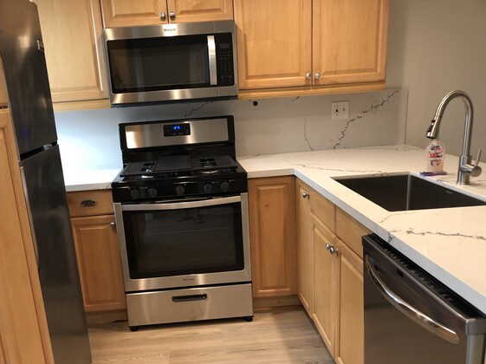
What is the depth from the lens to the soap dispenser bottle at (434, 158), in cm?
190.0
